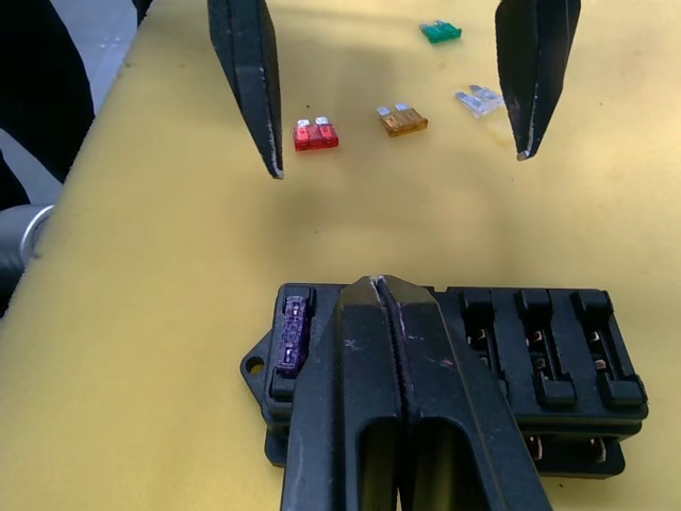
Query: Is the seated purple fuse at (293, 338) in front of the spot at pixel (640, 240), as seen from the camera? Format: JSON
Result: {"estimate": true}
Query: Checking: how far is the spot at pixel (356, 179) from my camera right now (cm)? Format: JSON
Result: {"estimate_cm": 16.3}
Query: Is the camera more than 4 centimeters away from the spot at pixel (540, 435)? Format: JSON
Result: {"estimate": true}
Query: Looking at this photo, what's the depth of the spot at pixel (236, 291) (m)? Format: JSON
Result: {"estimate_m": 0.133}
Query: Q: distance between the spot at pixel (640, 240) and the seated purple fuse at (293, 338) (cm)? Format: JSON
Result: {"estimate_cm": 13.3}
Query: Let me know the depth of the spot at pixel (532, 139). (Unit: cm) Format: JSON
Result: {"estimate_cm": 11.8}
